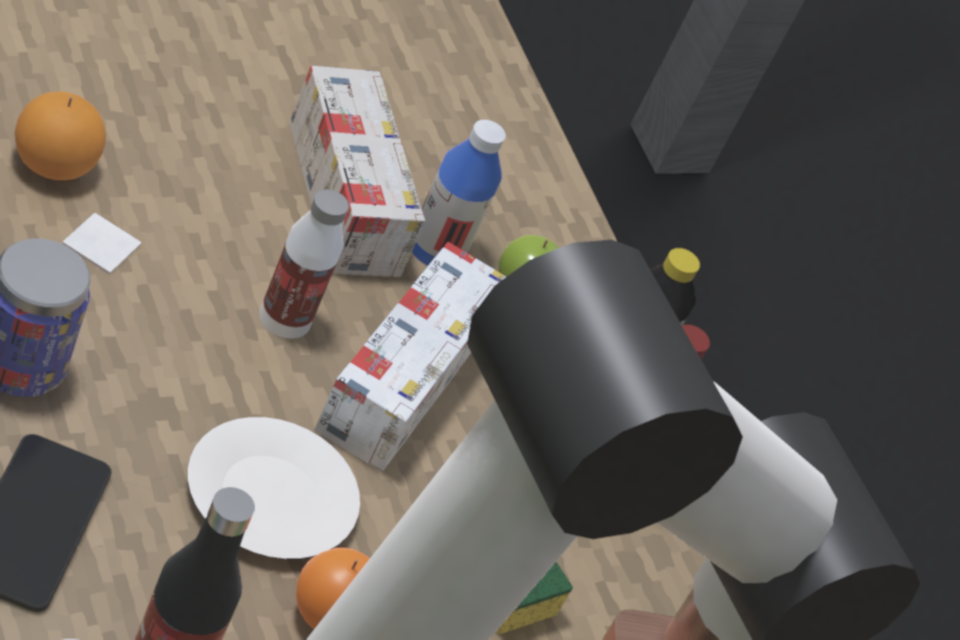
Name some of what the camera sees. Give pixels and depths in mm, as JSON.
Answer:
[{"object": "jar", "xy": [39, 314], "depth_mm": 1841}, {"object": "bottle", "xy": [461, 192], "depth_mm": 2112}]

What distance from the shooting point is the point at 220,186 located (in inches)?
85.03

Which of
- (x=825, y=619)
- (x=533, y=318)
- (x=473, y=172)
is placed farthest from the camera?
(x=473, y=172)

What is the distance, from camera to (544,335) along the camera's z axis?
116.7 cm

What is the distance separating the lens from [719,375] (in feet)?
11.240

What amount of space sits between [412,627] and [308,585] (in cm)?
56.5

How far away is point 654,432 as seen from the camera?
113.8 cm

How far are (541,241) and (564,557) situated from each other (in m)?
0.327

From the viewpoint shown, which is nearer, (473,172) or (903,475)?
(473,172)

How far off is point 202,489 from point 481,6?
785mm

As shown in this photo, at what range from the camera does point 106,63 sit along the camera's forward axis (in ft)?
7.291

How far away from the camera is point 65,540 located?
5.973 feet

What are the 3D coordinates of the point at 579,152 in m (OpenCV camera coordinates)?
(0.157, -0.264, 3.669)

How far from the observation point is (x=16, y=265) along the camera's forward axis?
6.075ft

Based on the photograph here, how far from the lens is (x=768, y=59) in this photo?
3.564 meters

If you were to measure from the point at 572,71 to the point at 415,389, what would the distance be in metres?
1.905

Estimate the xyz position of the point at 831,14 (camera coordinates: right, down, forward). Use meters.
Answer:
(0.630, -0.548, 4.167)

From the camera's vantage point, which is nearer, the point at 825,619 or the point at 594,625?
the point at 825,619
